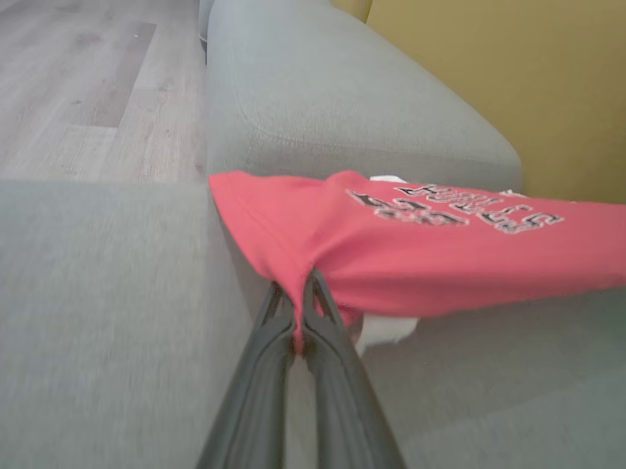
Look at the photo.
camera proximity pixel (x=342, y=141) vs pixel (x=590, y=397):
Pixel (x=590, y=397).
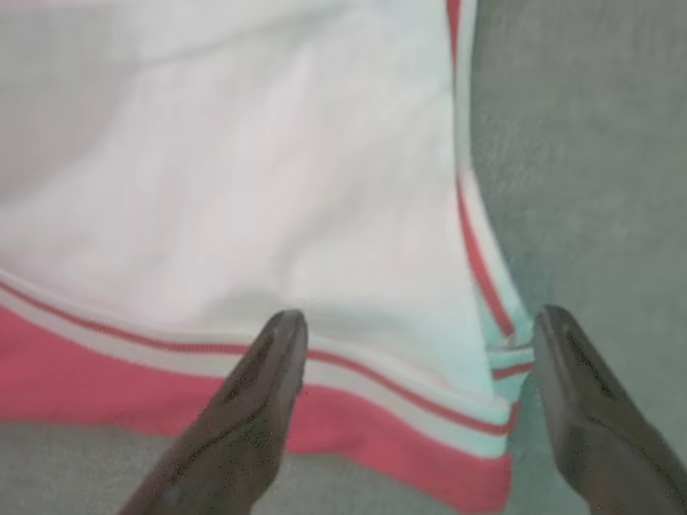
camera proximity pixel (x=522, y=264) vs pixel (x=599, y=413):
Pixel (x=599, y=413).
